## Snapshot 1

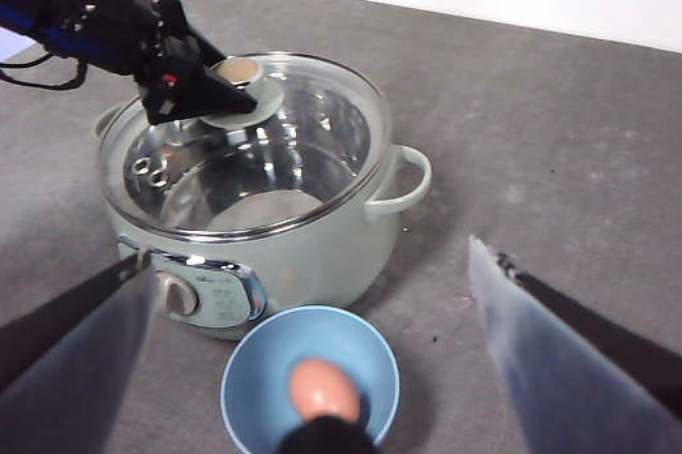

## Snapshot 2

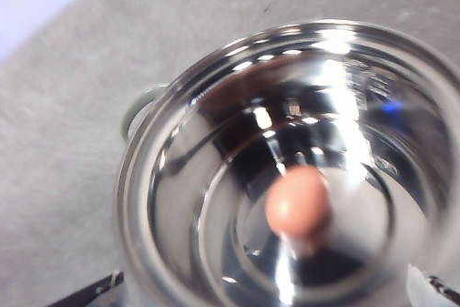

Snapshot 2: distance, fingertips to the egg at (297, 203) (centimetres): 16
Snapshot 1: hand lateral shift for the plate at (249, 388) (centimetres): left 5
